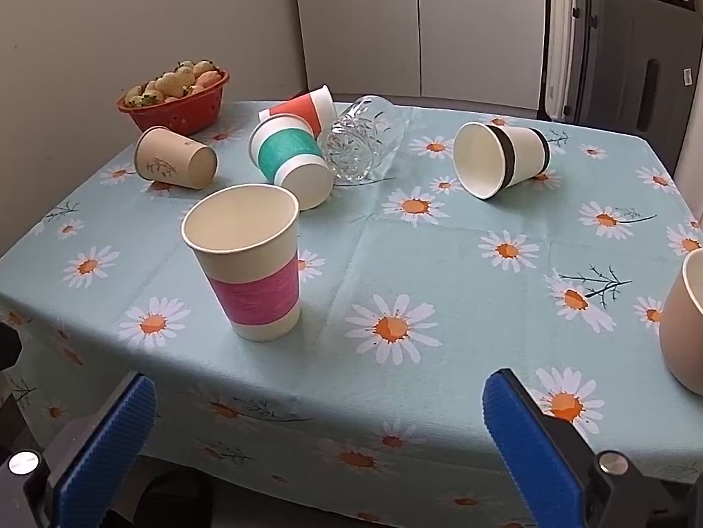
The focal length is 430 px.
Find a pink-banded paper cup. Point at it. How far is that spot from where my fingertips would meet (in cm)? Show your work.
Where the fingertips would meet: pixel (319, 379), depth: about 12.9 cm
Pink-banded paper cup: pixel (249, 270), depth: about 24.9 cm
Forward = object depth - fingertip depth = 24.9 - 12.9 = 12.0 cm
Right of the fingertips: about -4.0 cm
Down from the fingertips: about -3.1 cm
Total distance = sqrt(forward^2 + right^2 + down^2) = sqrt(12.0^2 + (-4.0)^2 + (-3.1)^2) = 13.0 cm
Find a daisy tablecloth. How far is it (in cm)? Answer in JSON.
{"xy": [460, 272], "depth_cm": 32.8}
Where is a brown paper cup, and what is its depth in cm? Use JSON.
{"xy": [175, 158], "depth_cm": 45.2}
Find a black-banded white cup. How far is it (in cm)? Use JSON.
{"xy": [500, 160], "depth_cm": 36.2}
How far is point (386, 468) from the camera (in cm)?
27.7
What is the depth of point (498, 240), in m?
0.352
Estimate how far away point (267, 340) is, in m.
0.298
